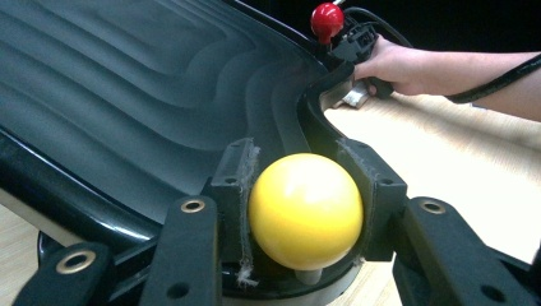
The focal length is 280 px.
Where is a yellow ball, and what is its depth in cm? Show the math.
Pixel: (305, 204)
Endpoints: (305, 153), (305, 269)
Size in pixels = 269 − 153 = 116 px
True size ≈ 3.5 cm
Depth = focal length × true size ÷ size in pixels = 280 × 3.5 ÷ 116 = 8.4 cm
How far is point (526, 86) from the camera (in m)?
0.302
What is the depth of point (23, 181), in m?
0.088
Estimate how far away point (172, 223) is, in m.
0.065
